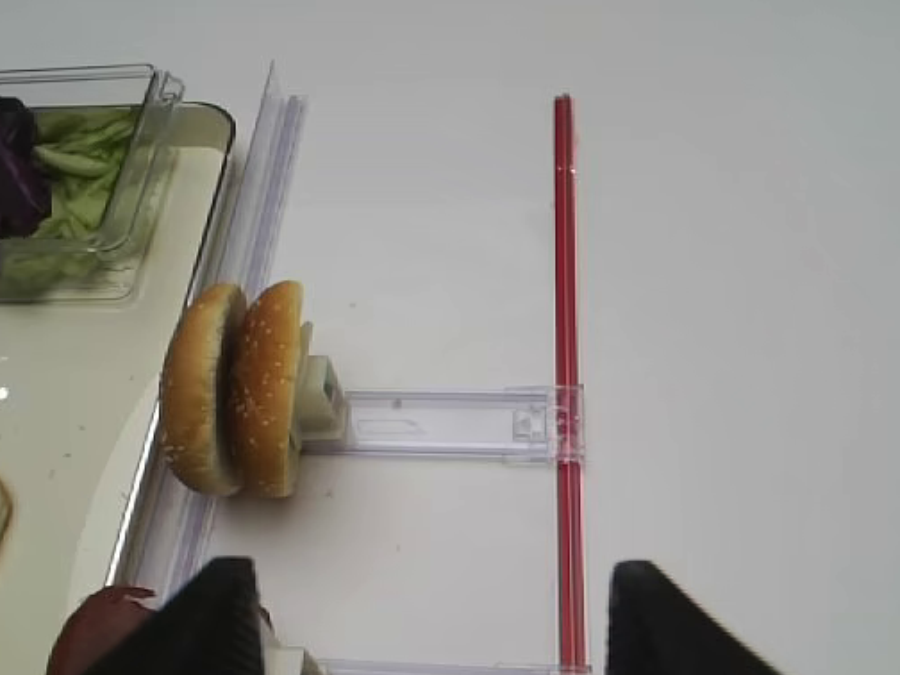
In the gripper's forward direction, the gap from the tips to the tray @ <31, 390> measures 30.5 cm.
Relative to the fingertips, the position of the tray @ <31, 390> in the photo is higher.
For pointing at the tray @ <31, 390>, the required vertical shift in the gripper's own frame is down.
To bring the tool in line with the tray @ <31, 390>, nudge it left.
